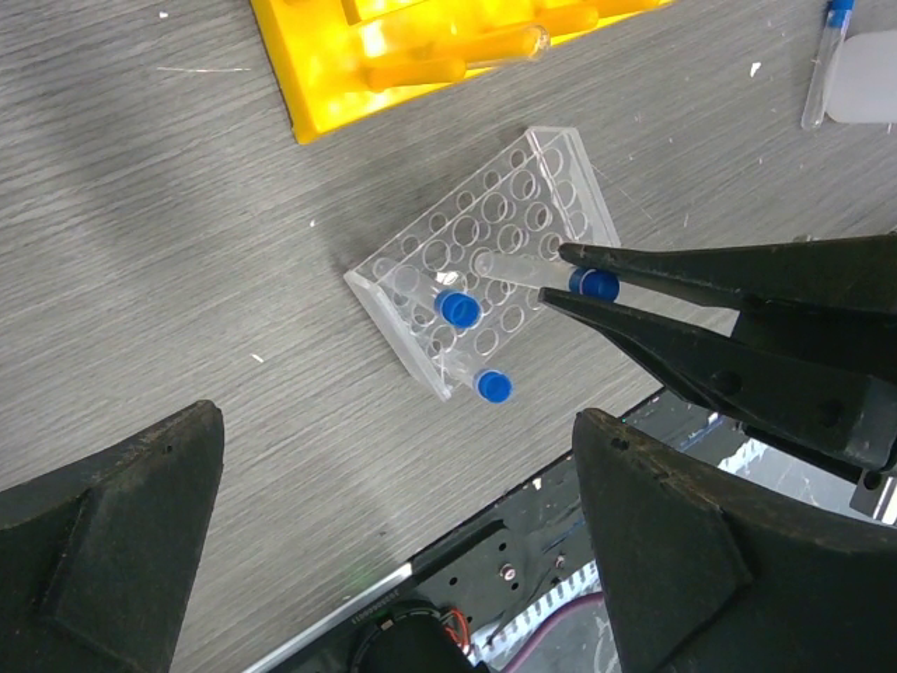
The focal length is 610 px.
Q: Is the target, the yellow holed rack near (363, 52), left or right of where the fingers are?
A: left
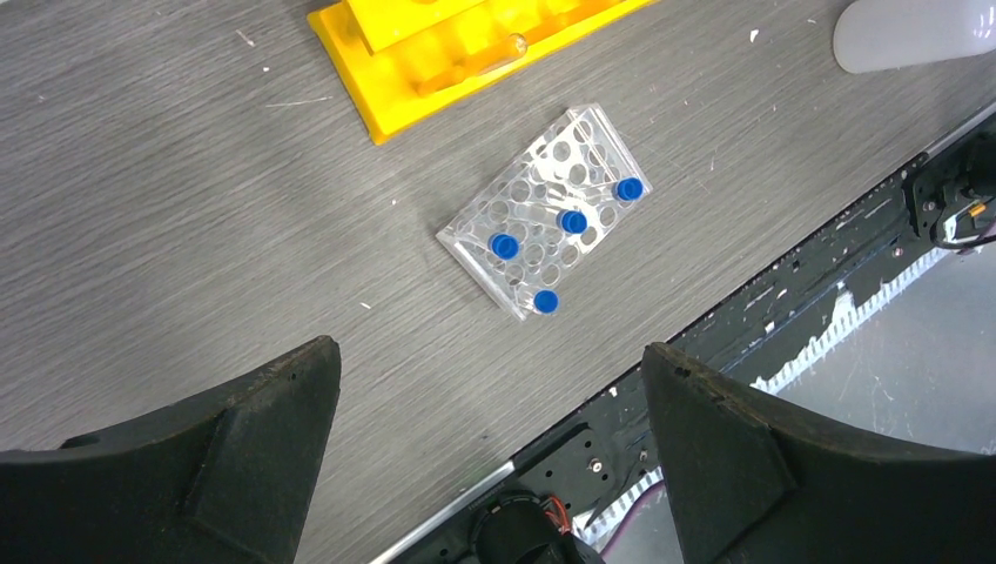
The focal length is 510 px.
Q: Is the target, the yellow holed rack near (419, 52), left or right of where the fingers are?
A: left
